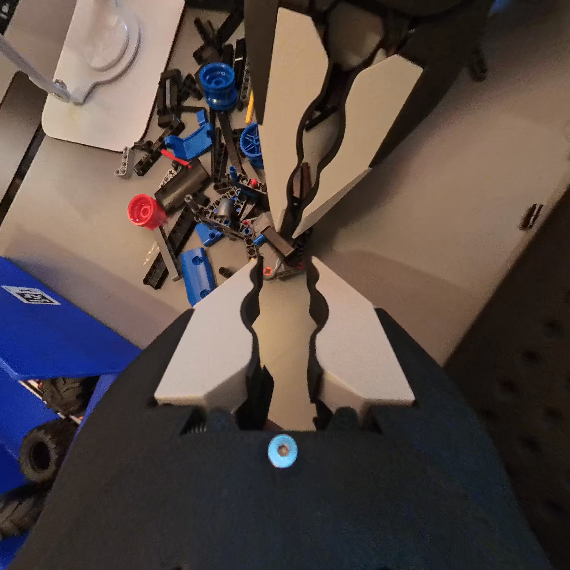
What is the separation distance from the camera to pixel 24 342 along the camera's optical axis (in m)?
0.163

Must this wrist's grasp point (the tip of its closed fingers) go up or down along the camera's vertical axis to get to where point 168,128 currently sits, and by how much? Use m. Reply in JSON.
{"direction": "up", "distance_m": 0.142}

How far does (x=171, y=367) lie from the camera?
7.1 centimetres

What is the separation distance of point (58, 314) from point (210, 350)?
241 mm

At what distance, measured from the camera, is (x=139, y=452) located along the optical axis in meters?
0.052

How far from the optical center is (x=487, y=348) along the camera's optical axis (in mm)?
150

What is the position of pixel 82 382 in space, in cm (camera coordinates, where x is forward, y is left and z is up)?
(18.7, 15.9, -7.6)

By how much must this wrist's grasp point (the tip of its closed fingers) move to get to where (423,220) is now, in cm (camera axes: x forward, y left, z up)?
(2.7, -10.4, 3.3)

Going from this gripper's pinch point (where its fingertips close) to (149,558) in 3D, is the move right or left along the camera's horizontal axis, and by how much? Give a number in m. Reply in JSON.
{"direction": "left", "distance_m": 0.021}

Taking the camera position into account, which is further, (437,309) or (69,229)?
(69,229)

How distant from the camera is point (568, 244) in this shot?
14.1 centimetres

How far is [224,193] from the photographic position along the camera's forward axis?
212 millimetres

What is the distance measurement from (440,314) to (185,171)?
0.249 metres

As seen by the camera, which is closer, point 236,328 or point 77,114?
point 236,328

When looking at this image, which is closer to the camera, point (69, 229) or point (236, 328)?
point (236, 328)

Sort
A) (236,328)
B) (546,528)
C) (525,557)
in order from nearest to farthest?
1. (525,557)
2. (236,328)
3. (546,528)

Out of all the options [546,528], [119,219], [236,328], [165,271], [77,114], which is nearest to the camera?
[236,328]

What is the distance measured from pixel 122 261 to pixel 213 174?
135mm

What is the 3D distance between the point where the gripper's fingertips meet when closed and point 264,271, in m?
0.028

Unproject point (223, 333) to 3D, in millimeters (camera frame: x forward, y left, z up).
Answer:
(82, 21, -17)

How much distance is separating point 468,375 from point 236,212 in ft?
0.660

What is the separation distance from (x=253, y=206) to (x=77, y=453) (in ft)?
0.570

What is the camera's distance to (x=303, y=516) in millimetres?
41

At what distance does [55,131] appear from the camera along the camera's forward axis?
0.290 m

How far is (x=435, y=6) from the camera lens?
8.6 cm

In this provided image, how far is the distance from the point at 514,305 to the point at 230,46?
31.9cm

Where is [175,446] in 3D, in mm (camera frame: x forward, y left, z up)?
(50, 23, -34)
